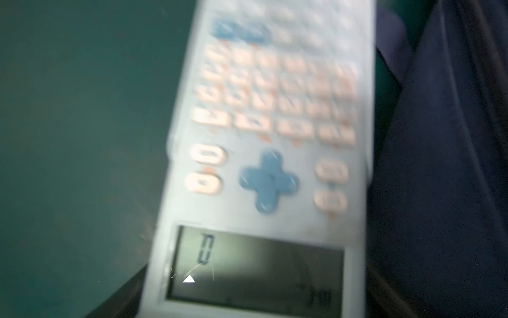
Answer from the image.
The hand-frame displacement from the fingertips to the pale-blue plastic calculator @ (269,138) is 0.005 metres to the right, 0.061 metres up and 0.004 metres forward.
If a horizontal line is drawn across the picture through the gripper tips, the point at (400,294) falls below it.
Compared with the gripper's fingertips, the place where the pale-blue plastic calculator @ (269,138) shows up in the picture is higher.
